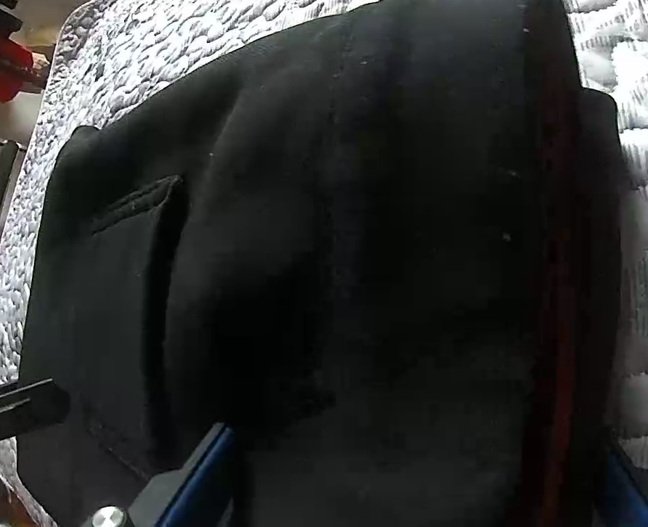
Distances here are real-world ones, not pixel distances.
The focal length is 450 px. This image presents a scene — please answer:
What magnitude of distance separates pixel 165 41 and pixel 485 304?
35.8 cm

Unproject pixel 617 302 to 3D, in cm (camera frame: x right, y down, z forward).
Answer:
(6.7, 0.8, 8.6)

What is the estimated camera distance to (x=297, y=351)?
0.323 ft

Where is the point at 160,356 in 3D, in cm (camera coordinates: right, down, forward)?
(-5.1, 2.7, 12.7)

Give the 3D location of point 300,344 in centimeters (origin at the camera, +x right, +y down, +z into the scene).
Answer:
(-0.6, 1.8, 9.8)

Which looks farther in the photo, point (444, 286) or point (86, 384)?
point (86, 384)

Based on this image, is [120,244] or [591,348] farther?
[120,244]

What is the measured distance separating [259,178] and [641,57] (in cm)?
11.3

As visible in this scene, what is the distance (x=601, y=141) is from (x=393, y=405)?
8.1 centimetres

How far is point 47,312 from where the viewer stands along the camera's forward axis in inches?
8.49

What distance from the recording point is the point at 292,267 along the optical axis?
9.6cm

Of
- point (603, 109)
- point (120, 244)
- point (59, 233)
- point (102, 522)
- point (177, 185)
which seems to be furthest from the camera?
point (59, 233)

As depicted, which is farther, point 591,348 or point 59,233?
point 59,233

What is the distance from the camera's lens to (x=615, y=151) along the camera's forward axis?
94mm

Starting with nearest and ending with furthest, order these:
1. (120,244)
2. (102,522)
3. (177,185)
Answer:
(102,522) < (177,185) < (120,244)

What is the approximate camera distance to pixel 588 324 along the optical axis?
0.08 metres

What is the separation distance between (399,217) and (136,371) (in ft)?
0.33

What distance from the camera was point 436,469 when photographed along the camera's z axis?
0.07 metres

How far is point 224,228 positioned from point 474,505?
82 mm

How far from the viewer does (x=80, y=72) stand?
53.7 cm

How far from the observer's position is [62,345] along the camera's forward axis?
0.630 feet

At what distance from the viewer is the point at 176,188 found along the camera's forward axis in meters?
0.13

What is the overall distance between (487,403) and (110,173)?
0.549 feet
